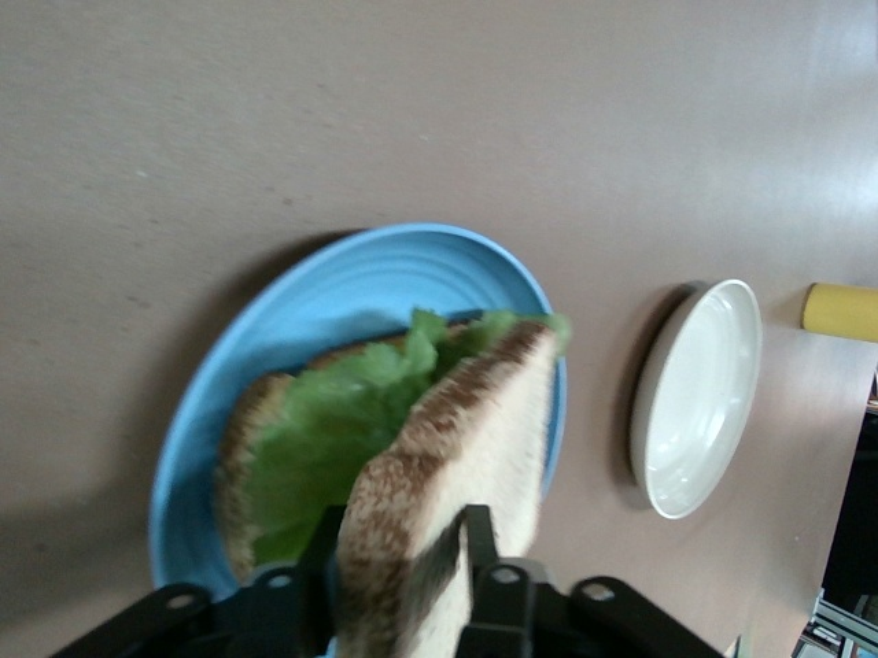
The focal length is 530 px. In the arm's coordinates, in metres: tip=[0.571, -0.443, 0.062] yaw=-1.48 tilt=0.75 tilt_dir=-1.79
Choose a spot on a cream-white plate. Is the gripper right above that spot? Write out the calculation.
Cream-white plate: at (700, 398)
Going straight down, the gripper lands at: (409, 535)
Gap right in the image ≈ 0.373 m
Gap up in the image ≈ -0.088 m, ignoring height (the point only appears above the landing spot because of the viewpoint)
Image right, in the arm's axes = (cos(yaw), sin(yaw)) = (cos(-1.48), sin(-1.48)) = (0.091, -0.996)
Image up, in the arm's axes = (-sin(yaw), cos(yaw)) = (0.996, 0.091)
Move = gap right × image right + gap up × image up = 0.373 × (0.091, -0.996) + (-0.088) × (0.996, 0.091) = (-0.054, -0.380) m
New position = tip + move = (0.571, -0.443) + (-0.054, -0.380) = (0.517, -0.823) m
Distance to move = √((-0.054)² + (-0.380)²) = 0.384 m
Lined up (within 0.02 m)? 0.384 ≥ 0.02, so no
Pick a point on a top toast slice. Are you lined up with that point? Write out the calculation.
Top toast slice: at (473, 439)
Going straight down, the gripper lands at: (409, 535)
Gap right in the image ≈ 0.012 m
Gap up in the image ≈ 0.035 m
Image right, in the arm's axes = (cos(yaw), sin(yaw)) = (cos(-1.48), sin(-1.48)) = (0.091, -0.996)
Image up, in the arm's axes = (-sin(yaw), cos(yaw)) = (0.996, 0.091)
Move = gap right × image right + gap up × image up = 0.012 × (0.091, -0.996) + 0.035 × (0.996, 0.091) = (0.036, -0.009) m
New position = tip + move = (0.571, -0.443) + (0.036, -0.009) = (0.607, -0.452) m
Distance to move = √(0.036² + (-0.009)²) = 0.037 m
Lined up (within 0.02 m)? 0.037 ≥ 0.02, so no
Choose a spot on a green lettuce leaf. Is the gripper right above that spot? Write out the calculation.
Green lettuce leaf: at (324, 447)
Going straight down, the gripper lands at: (409, 535)
Gap right in the image ≈ -0.007 m
Gap up in the image ≈ 0.018 m
Image right, in the arm's axes = (cos(yaw), sin(yaw)) = (cos(-1.48), sin(-1.48)) = (0.091, -0.996)
Image up, in the arm's axes = (-sin(yaw), cos(yaw)) = (0.996, 0.091)
Move = gap right × image right + gap up × image up = -0.007 × (0.091, -0.996) + 0.018 × (0.996, 0.091) = (0.017, 0.009) m
New position = tip + move = (0.571, -0.443) + (0.017, 0.009) = (0.588, -0.434) m
Distance to move = √(0.017² + 0.009²) = 0.019 m
Lined up (within 0.02 m)? 0.019 < 0.02, so yes
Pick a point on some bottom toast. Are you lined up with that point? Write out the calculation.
Bottom toast: at (238, 447)
Going straight down, the gripper lands at: (409, 535)
Gap right in the image ≈ -0.031 m
Gap up in the image ≈ 0.021 m
Image right, in the arm's axes = (cos(yaw), sin(yaw)) = (cos(-1.48), sin(-1.48)) = (0.091, -0.996)
Image up, in the arm's axes = (-sin(yaw), cos(yaw)) = (0.996, 0.091)
Move = gap right × image right + gap up × image up = -0.031 × (0.091, -0.996) + 0.021 × (0.996, 0.091) = (0.018, 0.033) m
New position = tip + move = (0.571, -0.443) + (0.018, 0.033) = (0.589, -0.410) m
Distance to move = √(0.018² + 0.033²) = 0.038 m
Lined up (within 0.02 m)? 0.038 ≥ 0.02, so no
